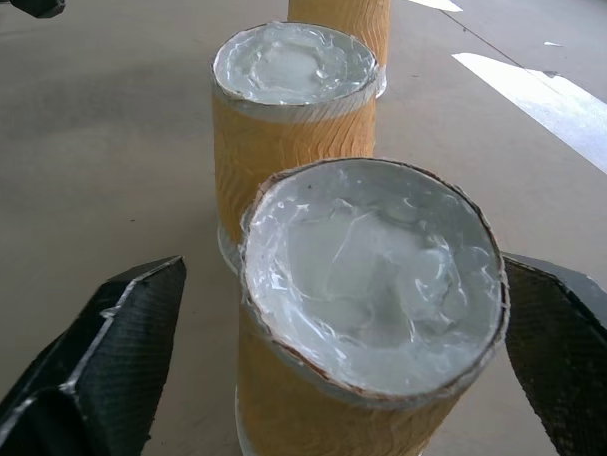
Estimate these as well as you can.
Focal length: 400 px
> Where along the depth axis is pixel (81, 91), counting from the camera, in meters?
0.252 m.
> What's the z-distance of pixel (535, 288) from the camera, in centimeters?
7.7 cm.
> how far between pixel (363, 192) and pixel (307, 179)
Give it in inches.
0.5 in.
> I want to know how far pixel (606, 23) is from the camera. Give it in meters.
0.348 m.
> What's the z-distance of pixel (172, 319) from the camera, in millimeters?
91 mm.
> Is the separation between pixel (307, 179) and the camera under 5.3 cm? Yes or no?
No.
